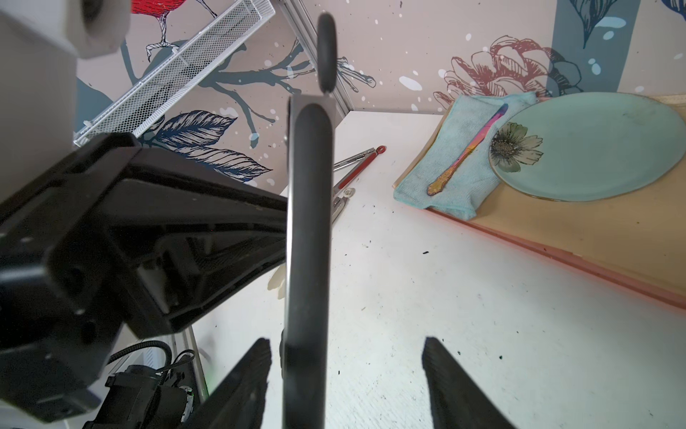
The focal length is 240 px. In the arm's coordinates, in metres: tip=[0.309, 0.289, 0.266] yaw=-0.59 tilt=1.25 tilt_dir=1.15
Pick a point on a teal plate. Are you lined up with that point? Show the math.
Teal plate: pixel (587, 146)
Where the gripper would land, going straight down: (345, 349)
Gap right in the picture ≈ 0.264 m
Gap up in the picture ≈ 0.268 m
Picture right, in the arm's axes = (cos(yaw), sin(yaw)) = (cos(-0.59), sin(-0.59)) = (0.831, -0.556)
Picture up, in the arm's axes = (-sin(yaw), cos(yaw)) = (0.556, 0.831)
Move = gap right × picture right + gap up × picture up = 0.264 × (0.831, -0.556) + 0.268 × (0.556, 0.831) = (0.368, 0.076) m
New position = tip + move = (0.309, 0.289) + (0.368, 0.076) = (0.677, 0.365) m
Distance to move = √(0.368² + 0.076²) = 0.376 m
Lined up (within 0.02 m)? 0.376 ≥ 0.02, so no
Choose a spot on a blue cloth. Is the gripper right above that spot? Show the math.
Blue cloth: pixel (472, 182)
Where the gripper would land, going straight down: (345, 349)
Gap right in the picture ≈ 0.116 m
Gap up in the picture ≈ 0.275 m
Picture right, in the arm's axes = (cos(yaw), sin(yaw)) = (cos(-0.59), sin(-0.59)) = (0.831, -0.556)
Picture up, in the arm's axes = (-sin(yaw), cos(yaw)) = (0.556, 0.831)
Move = gap right × picture right + gap up × picture up = 0.116 × (0.831, -0.556) + 0.275 × (0.556, 0.831) = (0.249, 0.164) m
New position = tip + move = (0.309, 0.289) + (0.249, 0.164) = (0.558, 0.453) m
Distance to move = √(0.249² + 0.164²) = 0.298 m
Lined up (within 0.02 m)? 0.298 ≥ 0.02, so no
